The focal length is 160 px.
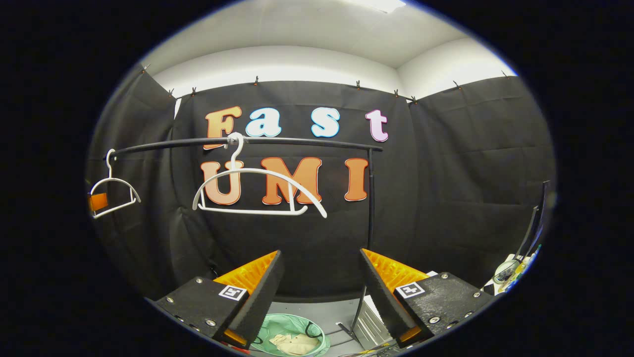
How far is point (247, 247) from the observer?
975 millimetres

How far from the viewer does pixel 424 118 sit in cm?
104.6

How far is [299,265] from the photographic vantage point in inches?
39.70

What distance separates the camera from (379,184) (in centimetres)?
106.7

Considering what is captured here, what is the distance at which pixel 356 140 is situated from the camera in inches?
41.02

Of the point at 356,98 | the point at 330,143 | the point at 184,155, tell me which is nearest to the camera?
the point at 330,143

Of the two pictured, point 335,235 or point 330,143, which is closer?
point 330,143

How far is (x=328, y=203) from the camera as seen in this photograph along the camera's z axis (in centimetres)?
101.6

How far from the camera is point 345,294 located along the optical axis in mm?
1069

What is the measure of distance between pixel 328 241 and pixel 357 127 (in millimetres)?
931

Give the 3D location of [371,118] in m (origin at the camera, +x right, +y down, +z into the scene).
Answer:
(0.407, -0.545, 1.071)

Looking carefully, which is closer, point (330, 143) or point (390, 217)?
point (330, 143)

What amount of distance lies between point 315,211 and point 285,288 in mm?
837

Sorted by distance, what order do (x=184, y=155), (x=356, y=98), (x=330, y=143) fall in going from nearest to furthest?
(x=330, y=143) → (x=184, y=155) → (x=356, y=98)

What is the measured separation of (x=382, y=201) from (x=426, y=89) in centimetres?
167.9

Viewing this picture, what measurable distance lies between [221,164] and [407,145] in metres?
1.396

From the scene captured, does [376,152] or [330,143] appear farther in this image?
[376,152]

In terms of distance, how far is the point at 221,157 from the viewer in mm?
895

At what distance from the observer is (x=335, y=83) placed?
104.5 cm

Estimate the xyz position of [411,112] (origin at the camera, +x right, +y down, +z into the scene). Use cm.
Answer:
(87.3, -73.5, 115.2)

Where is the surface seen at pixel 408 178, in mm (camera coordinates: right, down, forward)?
(711, -32, 1106)

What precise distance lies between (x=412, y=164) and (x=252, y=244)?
55.50 inches

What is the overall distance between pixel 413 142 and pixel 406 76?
4.799ft
